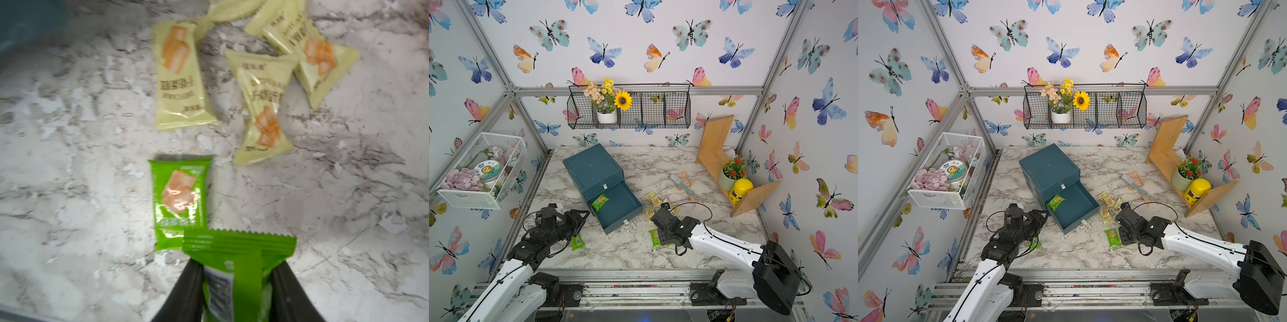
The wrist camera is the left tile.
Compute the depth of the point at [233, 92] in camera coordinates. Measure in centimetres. 15.9 cm
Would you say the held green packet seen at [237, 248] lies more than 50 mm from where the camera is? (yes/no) Yes
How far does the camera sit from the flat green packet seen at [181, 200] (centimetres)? 15.0 cm
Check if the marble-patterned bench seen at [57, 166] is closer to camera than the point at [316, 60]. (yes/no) No
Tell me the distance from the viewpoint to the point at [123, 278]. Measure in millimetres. 173 mm
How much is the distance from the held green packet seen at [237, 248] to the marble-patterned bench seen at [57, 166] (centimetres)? 18.3 cm
